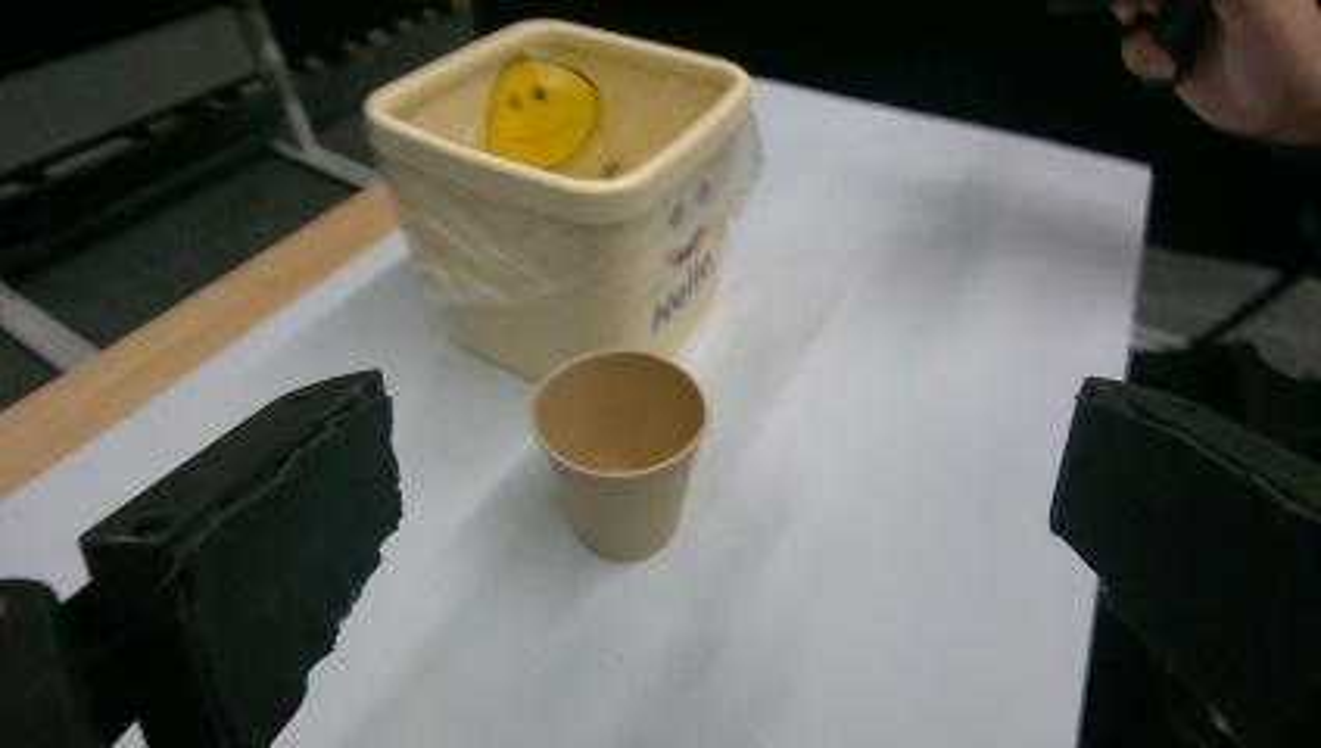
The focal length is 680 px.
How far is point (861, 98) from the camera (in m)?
0.850
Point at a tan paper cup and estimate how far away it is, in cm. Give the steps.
Position in the image: (618, 403)
Edges: (593, 354), (670, 538)
Span in pixels = √((670 − 593)² + (538 − 354)²) = 199 px
Actual span ≈ 9.4 cm
Distance = focal length × actual span / span in pixels = 680 × 9.4 / 199 = 32.1 cm
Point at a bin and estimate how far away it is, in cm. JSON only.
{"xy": [565, 250], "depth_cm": 31.1}
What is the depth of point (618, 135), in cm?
43.6
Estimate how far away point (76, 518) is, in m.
0.342
